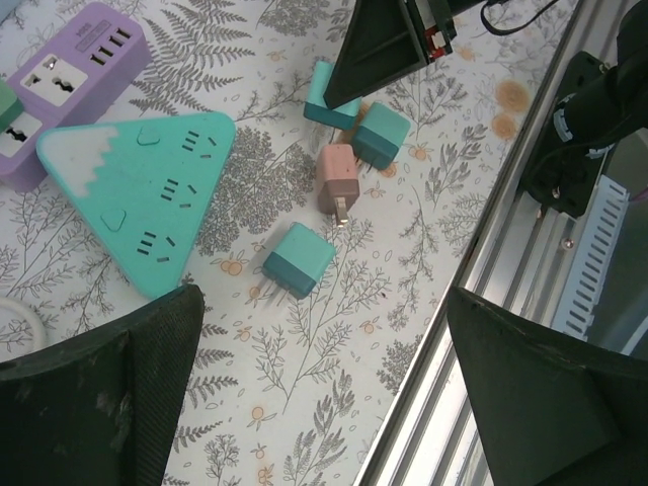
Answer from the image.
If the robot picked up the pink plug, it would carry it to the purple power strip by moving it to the left in the frame.
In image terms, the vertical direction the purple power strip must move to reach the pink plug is down.
